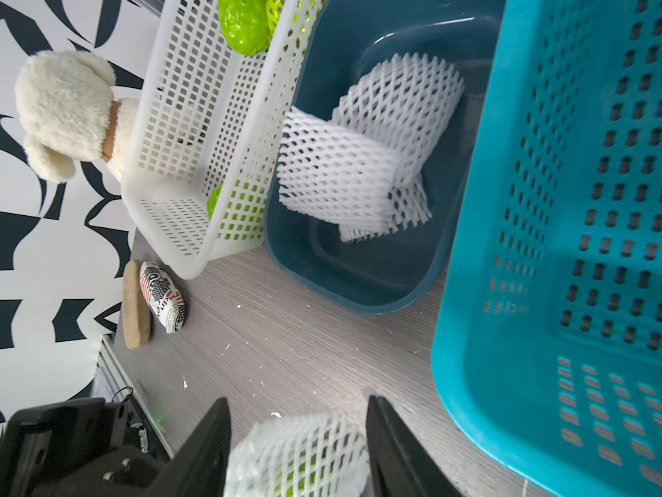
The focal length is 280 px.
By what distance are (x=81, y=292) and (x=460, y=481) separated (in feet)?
2.557

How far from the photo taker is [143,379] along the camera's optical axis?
529mm

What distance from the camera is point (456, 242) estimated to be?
0.131m

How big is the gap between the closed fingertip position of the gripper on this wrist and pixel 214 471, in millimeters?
32

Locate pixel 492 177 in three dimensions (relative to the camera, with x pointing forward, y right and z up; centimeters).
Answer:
(12.6, 6.8, 2.8)

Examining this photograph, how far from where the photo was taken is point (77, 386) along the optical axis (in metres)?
0.642

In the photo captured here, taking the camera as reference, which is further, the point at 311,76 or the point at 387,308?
the point at 311,76

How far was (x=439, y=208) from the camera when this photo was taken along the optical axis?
0.240 metres

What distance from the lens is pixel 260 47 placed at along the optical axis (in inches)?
13.53

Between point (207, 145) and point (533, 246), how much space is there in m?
0.426

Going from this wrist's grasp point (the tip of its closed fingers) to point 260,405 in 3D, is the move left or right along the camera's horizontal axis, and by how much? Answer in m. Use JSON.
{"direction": "left", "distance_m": 0.081}

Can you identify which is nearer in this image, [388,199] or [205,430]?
[205,430]

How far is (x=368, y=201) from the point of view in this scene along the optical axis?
0.666 ft

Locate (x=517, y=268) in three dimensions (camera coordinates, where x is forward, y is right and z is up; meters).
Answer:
(0.161, 0.100, -0.010)

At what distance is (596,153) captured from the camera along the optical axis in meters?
0.188

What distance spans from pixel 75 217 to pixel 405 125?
0.696 m

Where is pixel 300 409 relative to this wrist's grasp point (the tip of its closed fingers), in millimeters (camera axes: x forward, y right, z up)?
(210, -27, -115)

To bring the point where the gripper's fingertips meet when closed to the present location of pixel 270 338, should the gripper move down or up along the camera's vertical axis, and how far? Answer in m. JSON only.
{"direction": "down", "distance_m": 0.054}

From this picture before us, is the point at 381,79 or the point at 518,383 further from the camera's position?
the point at 381,79

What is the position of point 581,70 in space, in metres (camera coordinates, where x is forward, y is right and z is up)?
(0.182, 0.149, 0.099)

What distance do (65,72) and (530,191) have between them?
50.9cm

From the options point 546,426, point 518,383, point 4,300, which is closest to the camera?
point 546,426

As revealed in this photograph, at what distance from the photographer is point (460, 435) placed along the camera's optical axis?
8.62 inches

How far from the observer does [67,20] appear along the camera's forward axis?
18.50 inches

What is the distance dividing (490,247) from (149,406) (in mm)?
635

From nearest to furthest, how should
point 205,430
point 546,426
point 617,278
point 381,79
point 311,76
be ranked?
1. point 205,430
2. point 546,426
3. point 617,278
4. point 381,79
5. point 311,76

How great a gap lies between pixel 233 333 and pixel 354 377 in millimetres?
196
